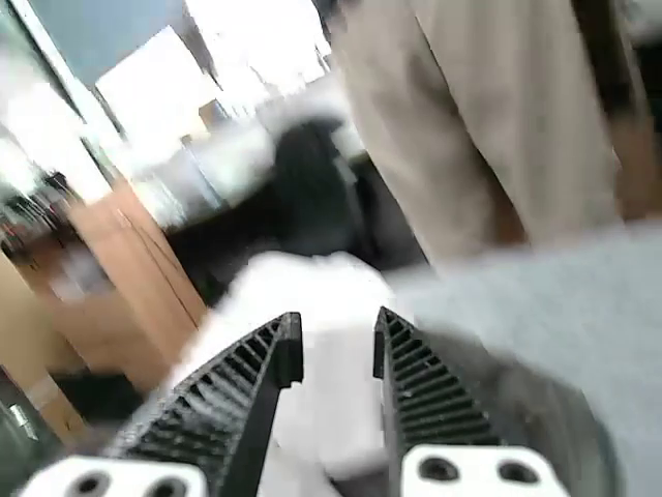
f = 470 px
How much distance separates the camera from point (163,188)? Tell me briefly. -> 2.21 meters, roughly.
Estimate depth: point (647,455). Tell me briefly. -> It's roughly 0.24 meters from the lens.
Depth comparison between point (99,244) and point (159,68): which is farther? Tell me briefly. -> Point (159,68).
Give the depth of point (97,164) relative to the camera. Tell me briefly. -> I'd say 2.36 meters.
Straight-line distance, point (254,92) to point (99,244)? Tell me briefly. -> Straight line: 1.05 meters.
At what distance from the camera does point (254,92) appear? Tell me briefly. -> Somewhere near 2.29 meters.
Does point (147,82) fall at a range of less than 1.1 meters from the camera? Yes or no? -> no
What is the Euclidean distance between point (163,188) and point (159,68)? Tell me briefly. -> I'd say 0.67 meters.
